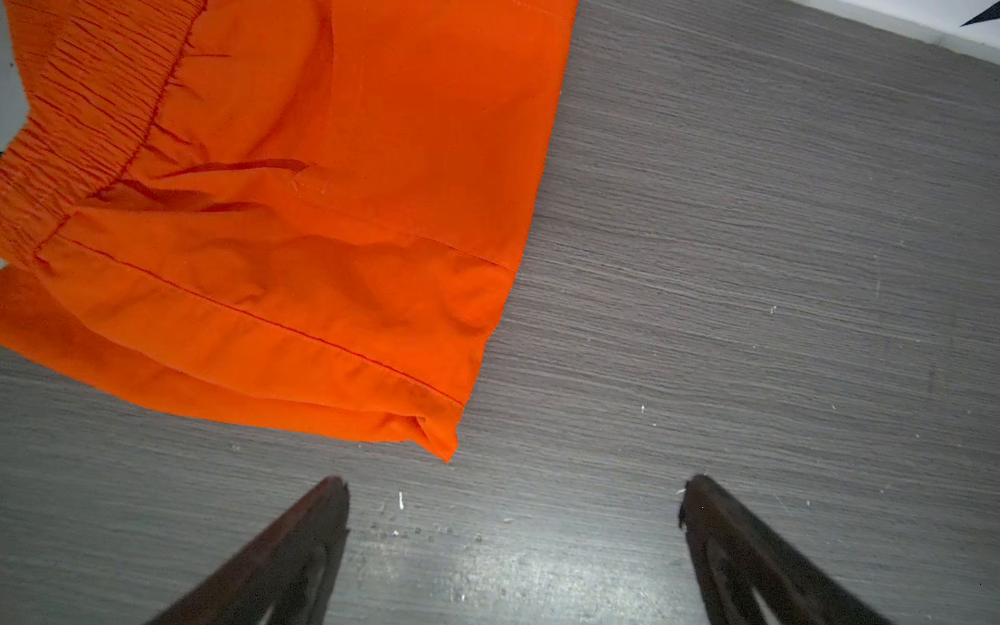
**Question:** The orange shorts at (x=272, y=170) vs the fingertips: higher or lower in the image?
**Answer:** The orange shorts at (x=272, y=170) is higher in the image.

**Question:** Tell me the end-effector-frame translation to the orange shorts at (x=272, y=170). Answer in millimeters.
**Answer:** It's 133 millimeters left, 61 millimeters up and 149 millimeters forward in the gripper's frame.

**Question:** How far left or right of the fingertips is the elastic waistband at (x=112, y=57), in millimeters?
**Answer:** I'd say 202 millimeters left.

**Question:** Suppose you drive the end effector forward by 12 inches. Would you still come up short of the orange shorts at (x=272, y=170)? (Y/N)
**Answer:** N

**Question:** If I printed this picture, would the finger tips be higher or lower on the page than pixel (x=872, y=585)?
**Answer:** The finger tips are higher in the picture.

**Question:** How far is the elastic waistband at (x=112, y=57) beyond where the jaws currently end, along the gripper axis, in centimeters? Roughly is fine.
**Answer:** Looks like 15 centimeters.

